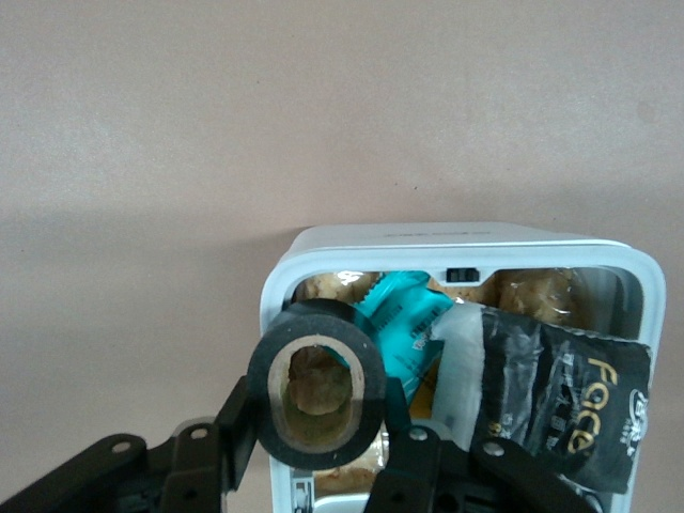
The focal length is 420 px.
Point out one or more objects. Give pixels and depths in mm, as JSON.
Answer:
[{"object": "black tape roll", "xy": [316, 392], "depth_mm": 160}, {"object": "crumpled black wrapper", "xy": [572, 401], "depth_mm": 139}, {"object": "teal packet", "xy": [401, 321], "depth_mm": 162}]

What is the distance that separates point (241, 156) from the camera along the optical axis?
250 mm

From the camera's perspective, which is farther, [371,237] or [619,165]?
[619,165]

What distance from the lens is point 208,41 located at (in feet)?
0.777

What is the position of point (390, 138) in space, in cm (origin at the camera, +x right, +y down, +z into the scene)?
(2.8, -7.5, 25.3)

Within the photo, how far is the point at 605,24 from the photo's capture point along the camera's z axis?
0.246 m

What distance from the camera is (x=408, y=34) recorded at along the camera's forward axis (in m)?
0.242

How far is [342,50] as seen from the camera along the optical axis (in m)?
0.242

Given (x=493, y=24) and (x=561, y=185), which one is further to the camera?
(x=561, y=185)

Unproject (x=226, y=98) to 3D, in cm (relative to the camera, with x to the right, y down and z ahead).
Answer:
(-7.0, -9.6, 24.4)

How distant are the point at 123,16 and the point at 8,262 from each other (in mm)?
165

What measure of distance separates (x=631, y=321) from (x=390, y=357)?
0.093 m

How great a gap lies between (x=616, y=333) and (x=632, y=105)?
0.170 m

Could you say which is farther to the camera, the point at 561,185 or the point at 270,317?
the point at 561,185

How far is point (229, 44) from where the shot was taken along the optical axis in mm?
238

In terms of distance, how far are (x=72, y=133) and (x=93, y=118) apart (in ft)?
0.052

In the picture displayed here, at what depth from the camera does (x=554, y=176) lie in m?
0.262

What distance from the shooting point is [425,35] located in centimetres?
24.2
